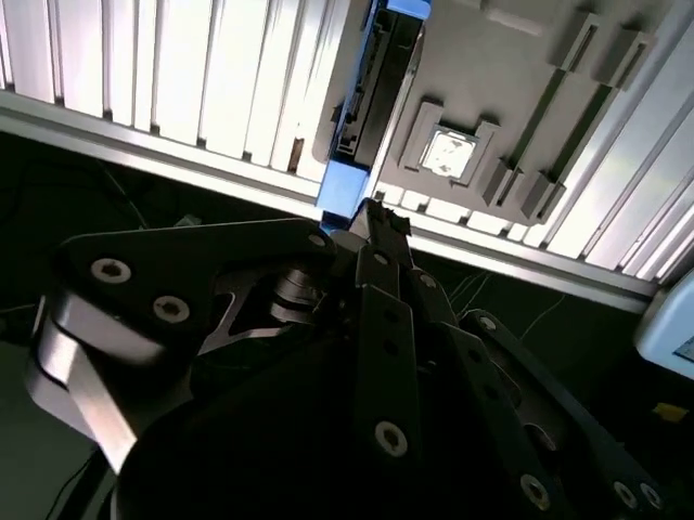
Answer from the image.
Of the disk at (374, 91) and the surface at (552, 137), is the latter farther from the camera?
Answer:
Yes.
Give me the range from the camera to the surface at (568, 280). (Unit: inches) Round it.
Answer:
Maybe 16 in.
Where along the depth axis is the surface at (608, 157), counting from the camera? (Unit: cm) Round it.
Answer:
35 cm from the camera.
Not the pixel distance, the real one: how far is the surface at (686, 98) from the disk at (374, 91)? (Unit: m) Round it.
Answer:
It comes to 0.28 m.
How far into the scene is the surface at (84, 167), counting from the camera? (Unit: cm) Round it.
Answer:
That's 127 cm.
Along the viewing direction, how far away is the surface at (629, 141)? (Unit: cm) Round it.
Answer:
About 34 cm from the camera.
